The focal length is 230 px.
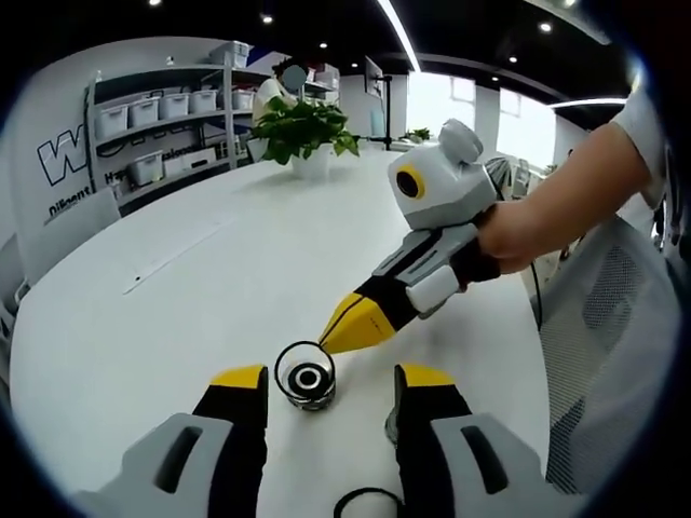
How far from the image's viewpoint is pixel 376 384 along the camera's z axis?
0.564 ft

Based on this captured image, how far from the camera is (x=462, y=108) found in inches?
151.89

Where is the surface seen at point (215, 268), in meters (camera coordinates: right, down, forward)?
(-0.190, 0.007, 0.309)

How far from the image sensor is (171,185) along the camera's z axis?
1872mm

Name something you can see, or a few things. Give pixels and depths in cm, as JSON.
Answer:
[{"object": "metal wheel", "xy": [309, 381], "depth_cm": 15.4}]

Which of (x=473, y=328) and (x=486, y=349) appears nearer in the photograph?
(x=486, y=349)

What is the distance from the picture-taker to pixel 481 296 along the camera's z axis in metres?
0.259

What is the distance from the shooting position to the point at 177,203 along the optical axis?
623 mm

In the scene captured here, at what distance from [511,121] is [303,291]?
614.7cm

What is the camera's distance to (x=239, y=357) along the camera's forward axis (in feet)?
0.619

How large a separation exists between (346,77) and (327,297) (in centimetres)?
604.1

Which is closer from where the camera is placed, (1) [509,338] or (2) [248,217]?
(1) [509,338]

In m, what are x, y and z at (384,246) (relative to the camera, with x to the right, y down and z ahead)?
(0.070, -0.027, 0.361)

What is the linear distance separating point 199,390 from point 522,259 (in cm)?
30.9

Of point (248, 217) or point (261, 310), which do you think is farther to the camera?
point (248, 217)

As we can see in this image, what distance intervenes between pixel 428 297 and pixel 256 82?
3506mm

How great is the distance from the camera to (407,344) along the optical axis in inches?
8.09

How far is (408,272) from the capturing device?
0.146 meters
